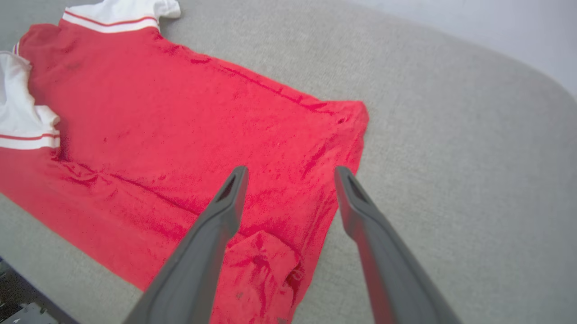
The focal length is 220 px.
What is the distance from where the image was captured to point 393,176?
21.6cm

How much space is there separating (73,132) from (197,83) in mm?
144

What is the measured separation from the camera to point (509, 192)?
21.5 centimetres

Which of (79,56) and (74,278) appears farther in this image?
(79,56)

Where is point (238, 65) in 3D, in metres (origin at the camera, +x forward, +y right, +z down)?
(0.255, -0.057, -0.110)

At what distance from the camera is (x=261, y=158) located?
0.217 metres

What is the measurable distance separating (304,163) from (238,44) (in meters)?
0.181

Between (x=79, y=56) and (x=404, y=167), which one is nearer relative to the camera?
(x=404, y=167)

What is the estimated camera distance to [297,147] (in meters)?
0.221

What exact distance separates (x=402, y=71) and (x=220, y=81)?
22.0cm

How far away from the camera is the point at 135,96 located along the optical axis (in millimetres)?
243

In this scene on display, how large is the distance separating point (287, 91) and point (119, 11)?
0.865 ft

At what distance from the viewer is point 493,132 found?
24.0 cm

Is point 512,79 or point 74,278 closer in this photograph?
point 74,278

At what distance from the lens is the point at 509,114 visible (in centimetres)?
25.1

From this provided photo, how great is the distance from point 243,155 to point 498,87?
1.072ft

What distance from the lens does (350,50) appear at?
27.9cm

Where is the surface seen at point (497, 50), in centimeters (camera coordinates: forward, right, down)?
(42.7, 43.0, -22.3)

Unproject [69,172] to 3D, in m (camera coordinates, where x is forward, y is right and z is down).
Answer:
(0.206, -0.213, 0.013)

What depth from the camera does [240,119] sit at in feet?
0.764

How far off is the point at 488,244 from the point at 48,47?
1.804 feet
